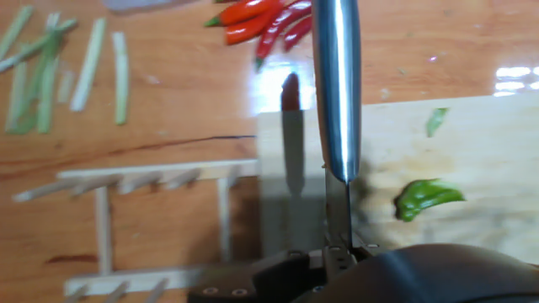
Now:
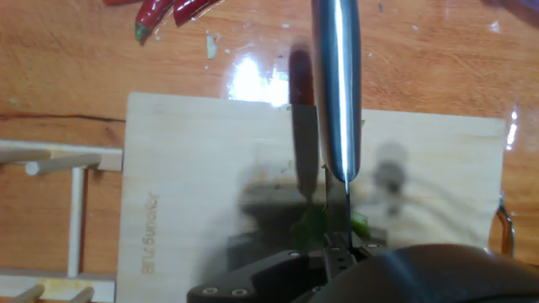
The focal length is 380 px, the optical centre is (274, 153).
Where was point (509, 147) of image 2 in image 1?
out of view
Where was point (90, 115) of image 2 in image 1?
[224, 135]
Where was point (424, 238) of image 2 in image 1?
[507, 197]
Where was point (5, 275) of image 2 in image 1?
[179, 270]
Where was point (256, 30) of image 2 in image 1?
hidden
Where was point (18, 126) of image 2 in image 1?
[169, 152]
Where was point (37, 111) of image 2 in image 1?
[182, 138]
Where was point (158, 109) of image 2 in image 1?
[281, 123]
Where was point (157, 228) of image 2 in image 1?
[293, 217]
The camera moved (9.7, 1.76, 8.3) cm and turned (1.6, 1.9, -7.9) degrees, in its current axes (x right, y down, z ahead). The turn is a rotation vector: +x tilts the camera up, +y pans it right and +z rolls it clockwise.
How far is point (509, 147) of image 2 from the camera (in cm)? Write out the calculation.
Match in image 1: out of view, so can't triangulate
Estimated depth: about 35.6 cm
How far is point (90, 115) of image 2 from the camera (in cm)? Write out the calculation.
Match in image 1: (224, 135)
Lens distortion: small
Without the rotation = (224, 135) rotated by (-1.6, -1.9, 7.9) degrees = (213, 138)
Disparity in x = 213 - 90 = 123 px
Pixels from centre = 213 - 274 = -61 px
Depth = (focal length * move right - pixels from centre * move ahead) / disparity = (380 * 9.7 - (-61) * 8.3) / 123 = (3686 - (-506.3)) / 123 = 4192.3 / 123 = 34.1 cm
